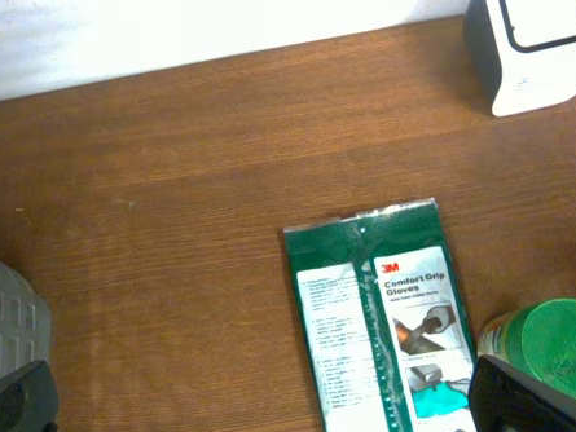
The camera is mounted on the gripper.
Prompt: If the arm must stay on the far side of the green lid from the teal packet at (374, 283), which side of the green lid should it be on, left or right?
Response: Right.

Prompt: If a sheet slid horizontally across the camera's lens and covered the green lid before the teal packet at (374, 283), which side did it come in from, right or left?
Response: Right.

